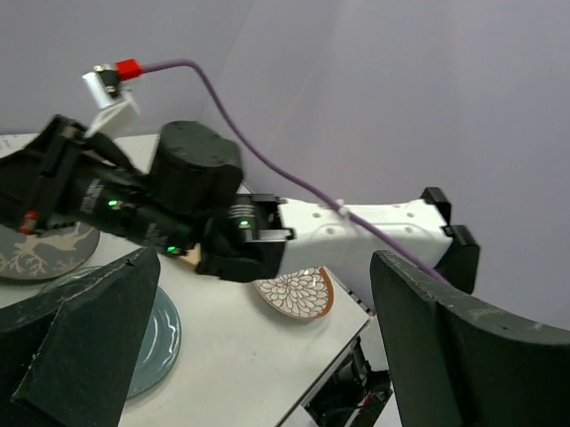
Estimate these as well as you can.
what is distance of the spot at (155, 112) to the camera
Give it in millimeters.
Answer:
1011 millimeters
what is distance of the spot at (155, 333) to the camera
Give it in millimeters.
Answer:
610 millimeters
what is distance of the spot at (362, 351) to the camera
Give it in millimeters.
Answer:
662 millimeters
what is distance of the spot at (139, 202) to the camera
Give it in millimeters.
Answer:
320 millimeters
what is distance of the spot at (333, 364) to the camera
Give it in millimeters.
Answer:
766 millimeters
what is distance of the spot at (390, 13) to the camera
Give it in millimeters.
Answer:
791 millimeters
